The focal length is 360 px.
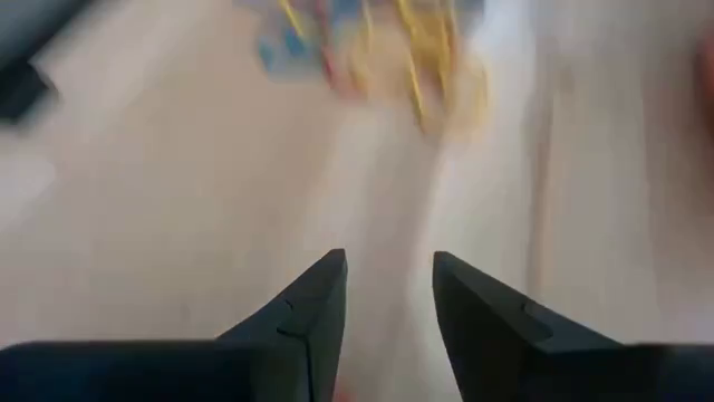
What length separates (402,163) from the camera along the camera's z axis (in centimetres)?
15.1

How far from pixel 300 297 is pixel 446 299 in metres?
0.040

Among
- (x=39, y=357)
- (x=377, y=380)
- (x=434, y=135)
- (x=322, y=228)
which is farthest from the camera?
(x=434, y=135)

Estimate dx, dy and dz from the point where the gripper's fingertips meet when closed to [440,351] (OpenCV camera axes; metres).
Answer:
(0.017, 0.030, 0.011)

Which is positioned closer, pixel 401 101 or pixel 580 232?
pixel 580 232

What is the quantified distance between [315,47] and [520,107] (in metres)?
0.102

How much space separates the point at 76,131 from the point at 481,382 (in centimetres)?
17.1

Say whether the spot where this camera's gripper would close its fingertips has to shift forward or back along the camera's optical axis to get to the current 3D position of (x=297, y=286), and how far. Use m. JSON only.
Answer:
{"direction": "back", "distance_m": 0.031}

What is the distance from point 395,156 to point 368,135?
0.050 feet

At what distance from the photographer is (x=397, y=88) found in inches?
6.64

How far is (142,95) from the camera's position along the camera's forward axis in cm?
15.6

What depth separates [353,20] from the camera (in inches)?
7.28

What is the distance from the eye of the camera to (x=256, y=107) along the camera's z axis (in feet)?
0.517

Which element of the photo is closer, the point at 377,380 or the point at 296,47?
the point at 377,380

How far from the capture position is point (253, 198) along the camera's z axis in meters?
0.139

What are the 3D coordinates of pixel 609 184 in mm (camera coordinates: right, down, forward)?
(108, -9, 155)

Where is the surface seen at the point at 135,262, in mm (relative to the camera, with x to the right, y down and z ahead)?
(-78, 20, 125)

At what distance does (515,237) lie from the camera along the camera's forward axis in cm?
14.0

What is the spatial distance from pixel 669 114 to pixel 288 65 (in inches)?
7.35

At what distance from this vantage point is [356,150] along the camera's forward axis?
0.152 meters

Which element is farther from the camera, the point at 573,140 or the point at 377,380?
the point at 573,140

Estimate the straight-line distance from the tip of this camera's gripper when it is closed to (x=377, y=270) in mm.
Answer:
22

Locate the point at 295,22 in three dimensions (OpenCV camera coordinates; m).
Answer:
(-0.032, -0.092, 0.182)

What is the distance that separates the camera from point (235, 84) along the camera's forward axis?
162 millimetres

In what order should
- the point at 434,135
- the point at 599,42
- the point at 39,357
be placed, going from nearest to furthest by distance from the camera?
the point at 39,357, the point at 434,135, the point at 599,42

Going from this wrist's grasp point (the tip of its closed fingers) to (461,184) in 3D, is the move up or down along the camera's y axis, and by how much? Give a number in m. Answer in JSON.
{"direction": "up", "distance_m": 0.027}

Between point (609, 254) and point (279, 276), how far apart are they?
0.417ft
